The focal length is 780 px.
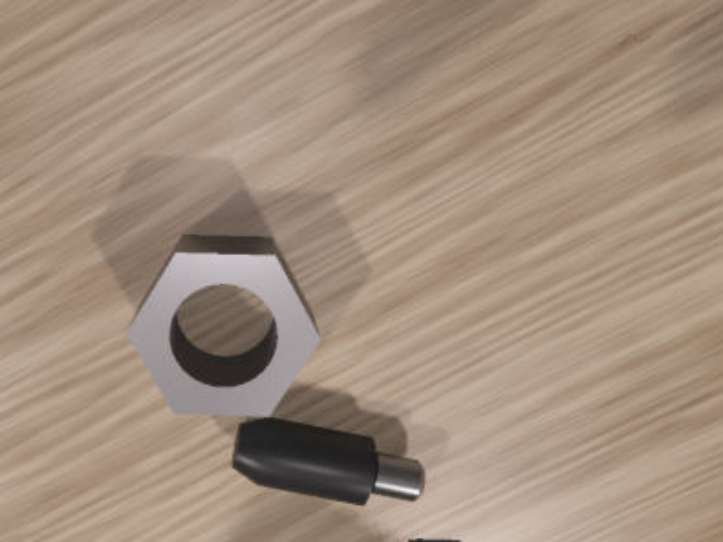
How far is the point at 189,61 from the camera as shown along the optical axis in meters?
0.179

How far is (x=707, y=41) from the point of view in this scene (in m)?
0.197

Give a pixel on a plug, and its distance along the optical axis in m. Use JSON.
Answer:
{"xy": [323, 462], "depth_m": 0.192}

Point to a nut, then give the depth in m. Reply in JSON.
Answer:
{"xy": [224, 374], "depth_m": 0.187}

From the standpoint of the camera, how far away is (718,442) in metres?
0.224

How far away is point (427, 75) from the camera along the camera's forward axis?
18.9cm

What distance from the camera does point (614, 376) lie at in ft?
0.707

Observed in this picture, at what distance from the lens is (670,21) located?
0.195 meters

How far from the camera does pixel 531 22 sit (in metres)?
0.190
